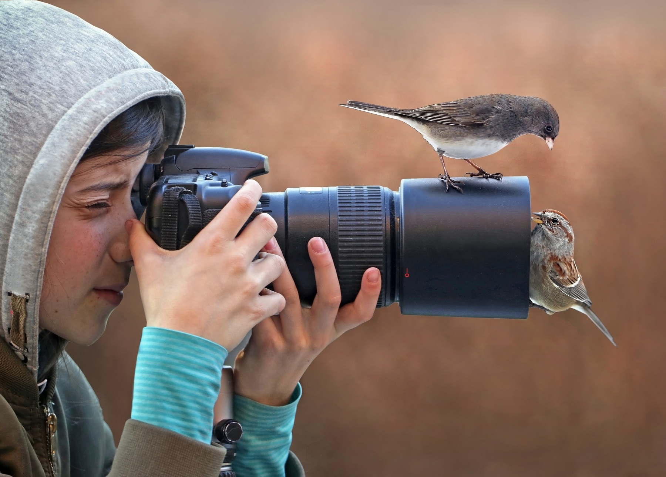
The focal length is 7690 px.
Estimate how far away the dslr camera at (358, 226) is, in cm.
459.7
